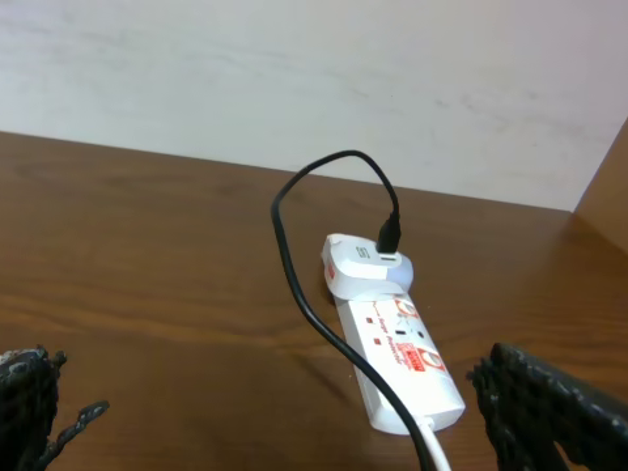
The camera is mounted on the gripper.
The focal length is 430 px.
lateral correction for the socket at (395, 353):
right
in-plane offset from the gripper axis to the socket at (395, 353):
10 cm right and 14 cm down
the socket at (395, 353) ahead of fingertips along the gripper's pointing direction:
17 cm
